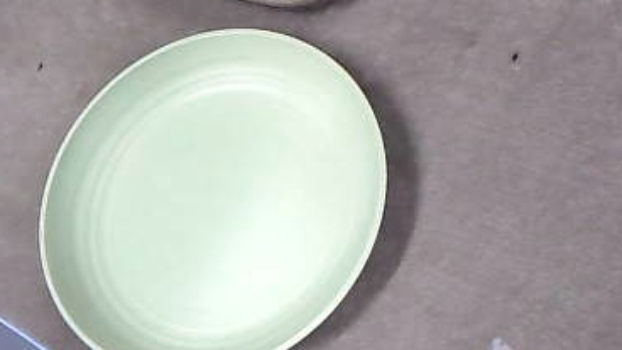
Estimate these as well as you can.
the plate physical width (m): 0.197
